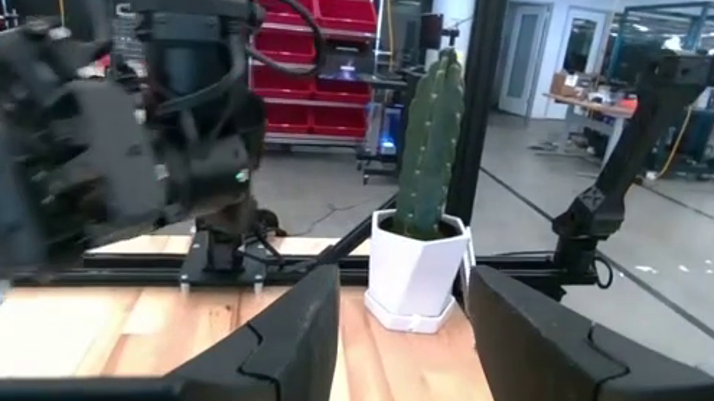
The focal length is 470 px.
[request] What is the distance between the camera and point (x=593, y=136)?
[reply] around 517.6 centimeters
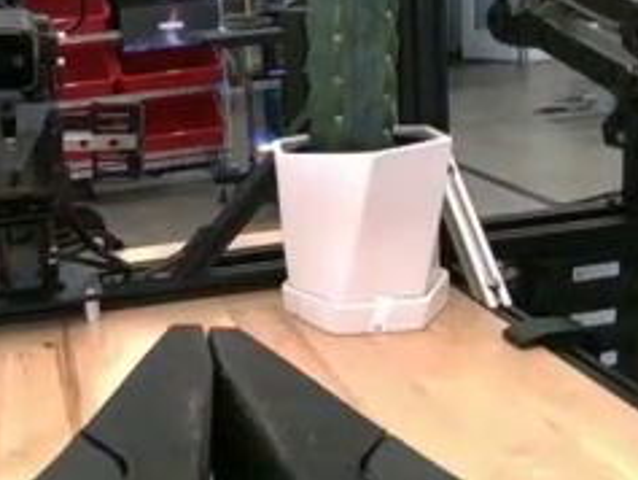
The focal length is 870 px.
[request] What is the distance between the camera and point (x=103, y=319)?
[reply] around 73.5 centimeters
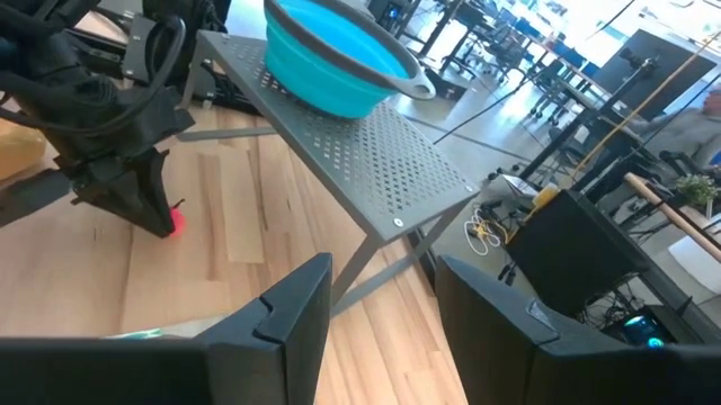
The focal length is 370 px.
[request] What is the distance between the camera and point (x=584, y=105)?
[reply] around 261.1 centimeters
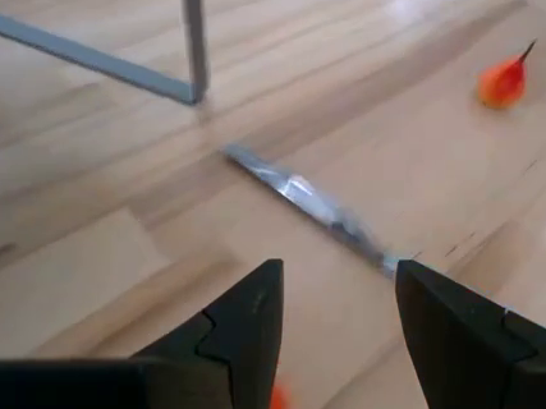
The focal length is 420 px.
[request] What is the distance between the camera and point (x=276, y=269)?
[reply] around 10.0 centimeters
